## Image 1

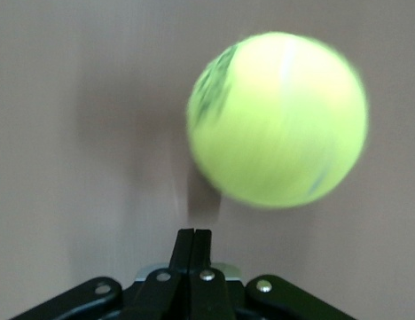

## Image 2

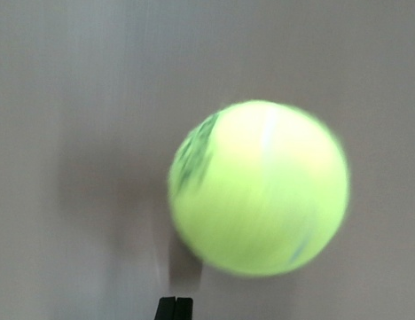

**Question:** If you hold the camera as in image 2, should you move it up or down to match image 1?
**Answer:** down

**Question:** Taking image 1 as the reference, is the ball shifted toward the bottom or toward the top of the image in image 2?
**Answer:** toward the bottom

